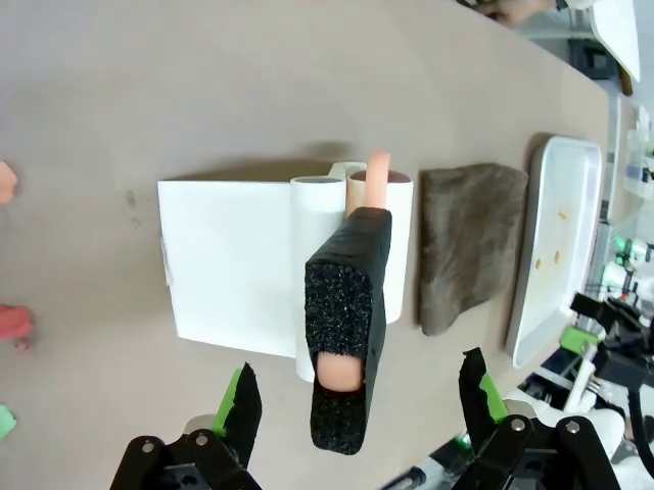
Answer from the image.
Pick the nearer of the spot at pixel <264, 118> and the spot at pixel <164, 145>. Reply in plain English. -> The closer one is the spot at pixel <164, 145>.
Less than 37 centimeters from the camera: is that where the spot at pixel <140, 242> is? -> yes
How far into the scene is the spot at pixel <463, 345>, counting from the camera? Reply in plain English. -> Approximately 44.2 centimeters.
